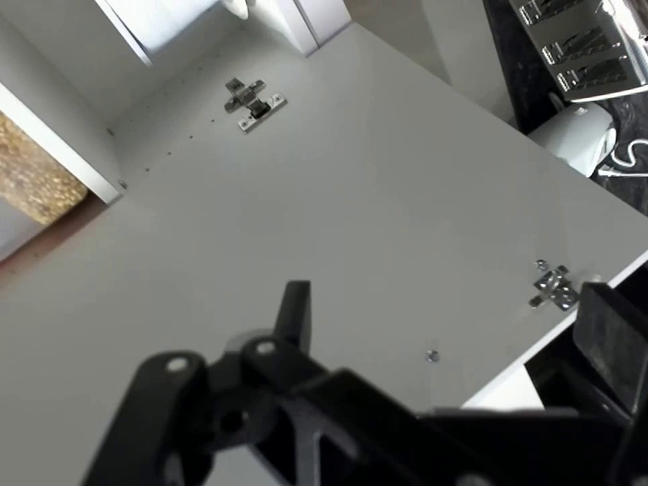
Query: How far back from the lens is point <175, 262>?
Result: 48.2 cm.
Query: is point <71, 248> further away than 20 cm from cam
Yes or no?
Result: Yes.
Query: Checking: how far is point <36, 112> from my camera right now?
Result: 49.3 cm.
